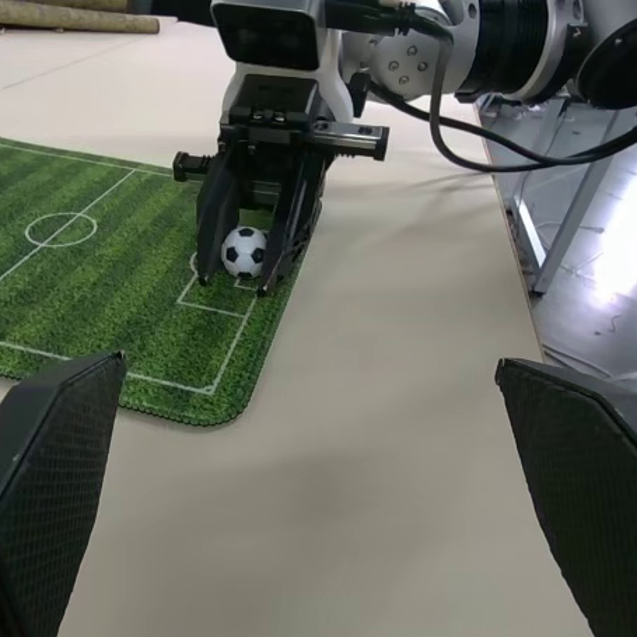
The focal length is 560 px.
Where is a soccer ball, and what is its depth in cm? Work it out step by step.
Pixel: (244, 249)
Opposite edges: (238, 277), (247, 227)
Size in pixels = √((247 − 238)² + (277 − 227)²) = 51 px
Physical size ≈ 2.2 cm
Depth = focal length × physical size ÷ size in pixels = 560 × 2.2 ÷ 51 = 24.2 cm
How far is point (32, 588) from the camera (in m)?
0.07
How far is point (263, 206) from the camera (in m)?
0.27
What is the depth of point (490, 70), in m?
0.30
